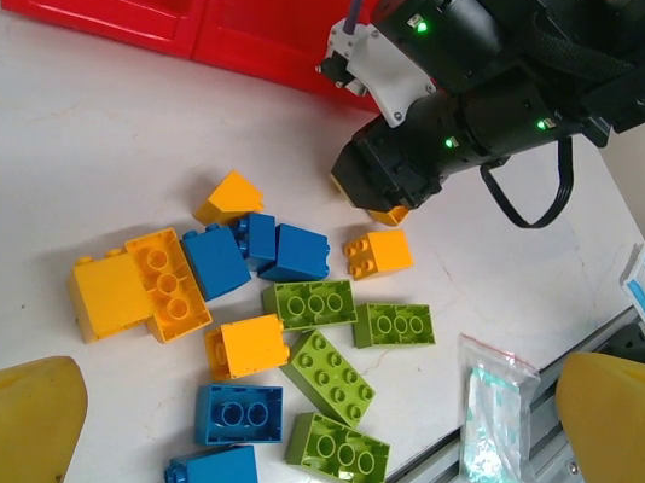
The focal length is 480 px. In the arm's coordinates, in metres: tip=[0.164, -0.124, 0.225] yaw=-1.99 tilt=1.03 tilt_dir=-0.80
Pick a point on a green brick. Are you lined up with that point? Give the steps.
Green brick: at (326, 448)
Spot straight below the gripper: (113, 421)
Error right in the picture: about 0.129 m
Error up in the picture: about -0.014 m
Picture right, in the arm's axes = (cos(yaw), sin(yaw)) = (cos(-1.99), sin(-1.99)) = (-0.407, -0.913)
Picture up, in the arm's axes = (-sin(yaw), cos(yaw)) = (0.913, -0.407)
Move = error right * picture right + error up * picture up = 0.129 * (-0.407, -0.913) + (-0.014) * (0.913, -0.407) = (-0.065, -0.112) m
New position = tip + move = (0.164, -0.124) + (-0.065, -0.112) = (0.099, -0.236) m
Length of the move = sqrt((-0.065)^2 + (-0.112)^2) = 0.129 m
Lined up (within 0.02 m)? 0.129 >= 0.02, so no
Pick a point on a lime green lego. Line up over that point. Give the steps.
Lime green lego: at (304, 306)
Spot straight below the gripper: (113, 421)
Error right in the picture: about 0.110 m
Error up in the picture: about 0.075 m
Picture right, in the arm's axes = (cos(yaw), sin(yaw)) = (cos(-1.99), sin(-1.99)) = (-0.407, -0.913)
Picture up, in the arm's axes = (-sin(yaw), cos(yaw)) = (0.913, -0.407)
Move = error right * picture right + error up * picture up = 0.110 * (-0.407, -0.913) + 0.075 * (0.913, -0.407) = (0.024, -0.131) m
New position = tip + move = (0.164, -0.124) + (0.024, -0.131) = (0.188, -0.255) m
Length of the move = sqrt(0.024^2 + (-0.131)^2) = 0.133 m
Lined up before moving (within 0.02 m)? 0.133 >= 0.02, so no
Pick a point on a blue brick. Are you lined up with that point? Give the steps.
Blue brick: at (234, 414)
Spot straight below the gripper: (113, 421)
Error right in the picture: about 0.065 m
Error up in the picture: about 0.005 m
Picture right, in the arm's axes = (cos(yaw), sin(yaw)) = (cos(-1.99), sin(-1.99)) = (-0.407, -0.913)
Picture up, in the arm's axes = (-sin(yaw), cos(yaw)) = (0.913, -0.407)
Move = error right * picture right + error up * picture up = 0.065 * (-0.407, -0.913) + 0.005 * (0.913, -0.407) = (-0.022, -0.061) m
New position = tip + move = (0.164, -0.124) + (-0.022, -0.061) = (0.142, -0.185) m
Length of the move = sqrt((-0.022)^2 + (-0.061)^2) = 0.065 m
Lined up (within 0.02 m)? 0.065 >= 0.02, so no
